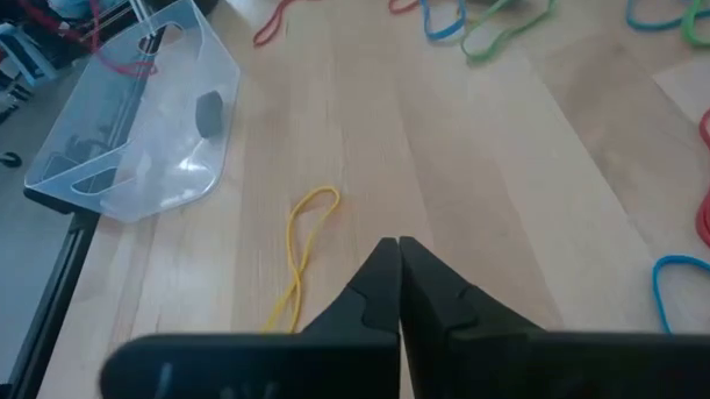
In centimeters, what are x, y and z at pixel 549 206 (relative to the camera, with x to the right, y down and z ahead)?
(10.4, 0.4, 19.9)

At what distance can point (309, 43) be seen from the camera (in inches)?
15.33

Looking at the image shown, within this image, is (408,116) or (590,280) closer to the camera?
(590,280)

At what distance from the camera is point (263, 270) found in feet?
0.851

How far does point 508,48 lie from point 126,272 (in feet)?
1.168

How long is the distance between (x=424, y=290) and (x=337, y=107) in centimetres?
26.1

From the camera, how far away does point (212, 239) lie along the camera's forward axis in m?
0.298

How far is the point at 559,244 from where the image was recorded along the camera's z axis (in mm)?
187

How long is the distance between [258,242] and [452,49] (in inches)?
8.26

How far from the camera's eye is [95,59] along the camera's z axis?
0.401m

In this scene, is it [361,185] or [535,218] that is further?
[361,185]

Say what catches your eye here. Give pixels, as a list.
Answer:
- yellow band (301, 240)

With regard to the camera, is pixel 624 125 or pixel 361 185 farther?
pixel 361 185

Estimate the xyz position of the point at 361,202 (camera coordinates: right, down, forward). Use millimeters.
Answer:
(5, 2, 253)

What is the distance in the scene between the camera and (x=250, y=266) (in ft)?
0.874

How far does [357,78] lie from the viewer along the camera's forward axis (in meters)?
0.325

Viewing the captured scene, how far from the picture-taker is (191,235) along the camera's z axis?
12.24 inches

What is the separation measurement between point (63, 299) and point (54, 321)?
0.81 inches
